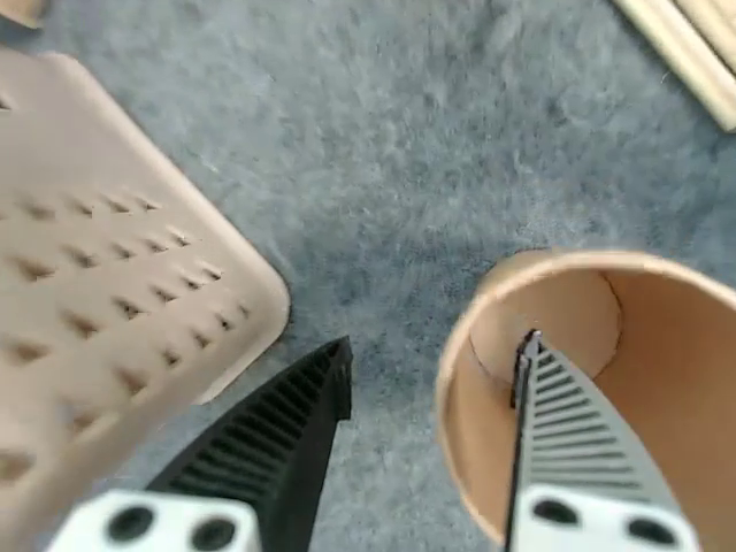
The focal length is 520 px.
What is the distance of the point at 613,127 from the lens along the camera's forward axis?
0.174 metres

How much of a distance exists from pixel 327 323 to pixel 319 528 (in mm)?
86

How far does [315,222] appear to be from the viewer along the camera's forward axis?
0.636 ft

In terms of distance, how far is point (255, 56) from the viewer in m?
0.191

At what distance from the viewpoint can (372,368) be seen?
0.199 meters

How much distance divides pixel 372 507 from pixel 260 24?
7.44 inches

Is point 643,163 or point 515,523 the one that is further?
point 643,163

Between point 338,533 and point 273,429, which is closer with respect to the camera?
point 273,429

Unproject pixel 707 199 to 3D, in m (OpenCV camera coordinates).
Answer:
(0.113, -0.025, 0.172)

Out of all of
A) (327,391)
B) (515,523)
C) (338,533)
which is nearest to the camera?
(515,523)

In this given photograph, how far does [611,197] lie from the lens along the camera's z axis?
0.178 metres

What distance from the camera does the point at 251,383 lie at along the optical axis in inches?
8.17

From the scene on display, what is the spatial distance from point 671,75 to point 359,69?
10.3 cm

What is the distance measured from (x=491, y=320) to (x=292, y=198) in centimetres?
8.6

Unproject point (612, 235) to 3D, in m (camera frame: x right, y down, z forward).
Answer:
(0.085, -0.013, 0.180)

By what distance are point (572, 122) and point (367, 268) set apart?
87 mm

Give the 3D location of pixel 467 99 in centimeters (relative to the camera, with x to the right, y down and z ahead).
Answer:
(3.6, -6.2, 18.3)

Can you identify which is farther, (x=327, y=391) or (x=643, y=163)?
(x=643, y=163)

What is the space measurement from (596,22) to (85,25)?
0.183 meters

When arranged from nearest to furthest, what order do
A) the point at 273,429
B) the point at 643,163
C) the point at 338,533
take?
1. the point at 273,429
2. the point at 643,163
3. the point at 338,533

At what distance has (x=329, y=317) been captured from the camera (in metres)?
0.198

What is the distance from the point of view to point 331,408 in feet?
0.413

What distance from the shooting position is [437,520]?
0.208m
